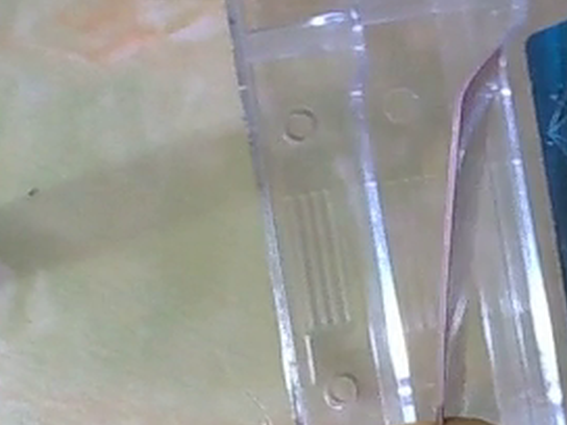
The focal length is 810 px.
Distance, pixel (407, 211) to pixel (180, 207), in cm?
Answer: 5.3
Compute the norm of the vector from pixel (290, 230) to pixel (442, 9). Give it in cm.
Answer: 6.2
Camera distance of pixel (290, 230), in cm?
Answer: 19.2
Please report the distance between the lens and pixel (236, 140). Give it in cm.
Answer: 19.3
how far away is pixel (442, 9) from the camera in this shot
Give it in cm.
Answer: 18.3
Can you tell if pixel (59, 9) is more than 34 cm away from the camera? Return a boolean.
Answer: False
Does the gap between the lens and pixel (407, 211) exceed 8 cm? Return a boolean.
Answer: True
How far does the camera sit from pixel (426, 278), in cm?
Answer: 18.5
